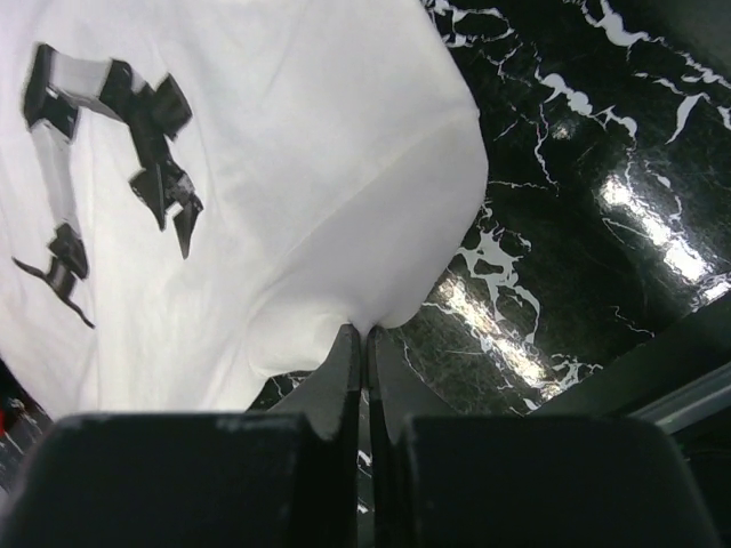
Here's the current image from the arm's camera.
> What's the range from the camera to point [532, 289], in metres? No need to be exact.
Maybe 0.26 m.
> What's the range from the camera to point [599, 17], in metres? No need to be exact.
Maybe 0.21 m.
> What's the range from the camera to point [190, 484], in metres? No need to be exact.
Maybe 0.03 m.
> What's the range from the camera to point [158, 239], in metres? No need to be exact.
Maybe 0.38 m.
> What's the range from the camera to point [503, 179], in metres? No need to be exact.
Maybe 0.25 m.
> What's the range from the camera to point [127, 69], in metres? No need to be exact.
Maybe 0.34 m.
